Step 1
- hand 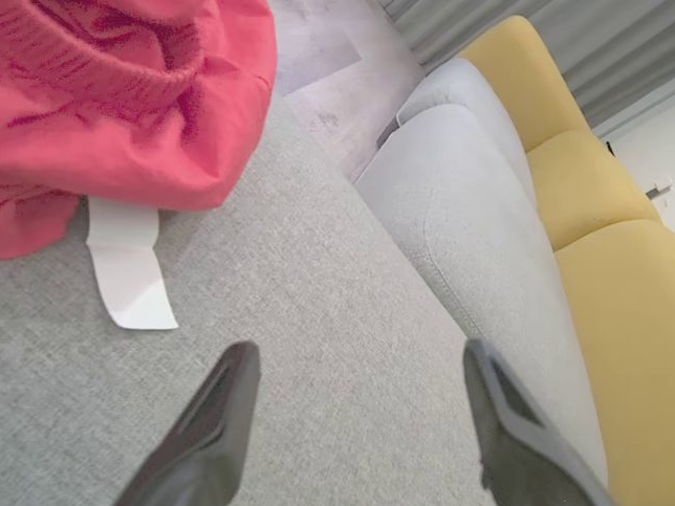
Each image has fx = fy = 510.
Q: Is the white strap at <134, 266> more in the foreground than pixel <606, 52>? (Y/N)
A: Y.
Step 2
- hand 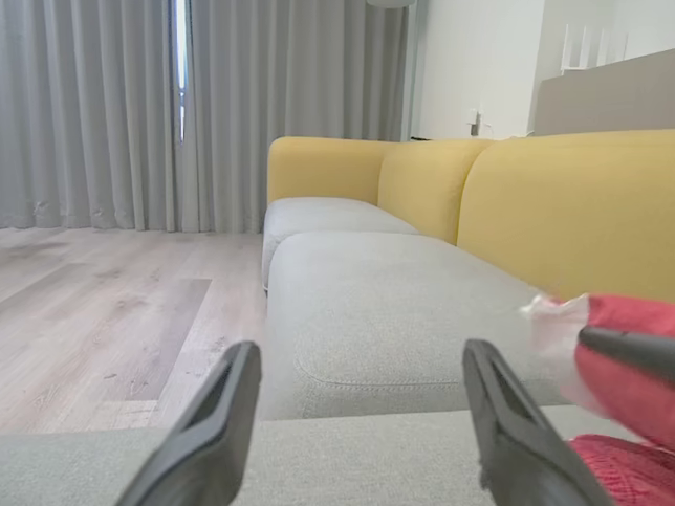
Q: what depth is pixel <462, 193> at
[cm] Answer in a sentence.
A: In camera coordinates, pixel <462, 193> has a depth of 170.6 cm.
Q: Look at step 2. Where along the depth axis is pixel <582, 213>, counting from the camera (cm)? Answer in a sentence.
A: The camera's distance to pixel <582, 213> comes out to 101.9 cm.
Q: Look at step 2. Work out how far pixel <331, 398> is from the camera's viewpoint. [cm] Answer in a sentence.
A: The distance from the camera to pixel <331, 398> is 59.6 cm.
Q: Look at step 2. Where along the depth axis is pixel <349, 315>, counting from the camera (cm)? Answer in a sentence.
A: The z-distance from the camera to pixel <349, 315> is 77.5 cm.
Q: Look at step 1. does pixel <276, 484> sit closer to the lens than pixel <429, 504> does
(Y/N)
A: Y.
